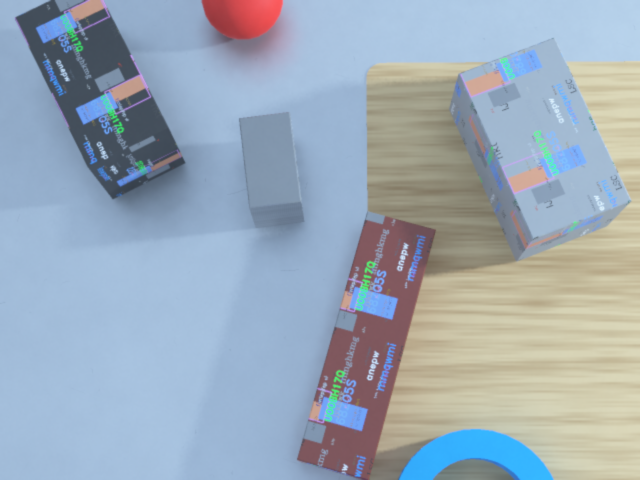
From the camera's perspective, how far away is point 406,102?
852 millimetres

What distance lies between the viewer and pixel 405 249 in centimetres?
78.8

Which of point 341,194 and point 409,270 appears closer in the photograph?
point 409,270

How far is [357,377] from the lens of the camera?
0.768 metres

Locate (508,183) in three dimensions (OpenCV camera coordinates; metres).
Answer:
(0.127, -0.038, 0.760)

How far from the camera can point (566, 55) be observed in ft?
2.818

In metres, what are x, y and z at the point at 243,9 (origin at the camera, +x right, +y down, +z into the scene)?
(-0.056, -0.168, 0.818)

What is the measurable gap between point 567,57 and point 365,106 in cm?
15.9

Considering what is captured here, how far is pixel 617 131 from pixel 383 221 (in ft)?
0.649

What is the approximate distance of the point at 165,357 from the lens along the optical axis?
81.4cm

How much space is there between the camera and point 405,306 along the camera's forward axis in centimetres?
77.9

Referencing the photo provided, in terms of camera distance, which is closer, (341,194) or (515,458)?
(515,458)

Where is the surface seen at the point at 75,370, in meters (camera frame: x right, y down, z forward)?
(-0.177, 0.094, 0.813)

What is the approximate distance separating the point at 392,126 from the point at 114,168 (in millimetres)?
211

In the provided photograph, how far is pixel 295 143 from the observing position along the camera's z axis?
0.848 metres

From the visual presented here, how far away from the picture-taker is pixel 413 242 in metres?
0.789

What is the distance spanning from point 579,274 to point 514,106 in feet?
0.453

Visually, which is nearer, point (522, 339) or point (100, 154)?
point (100, 154)

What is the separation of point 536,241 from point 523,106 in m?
0.093

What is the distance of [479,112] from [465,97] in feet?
0.065

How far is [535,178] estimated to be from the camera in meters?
0.760
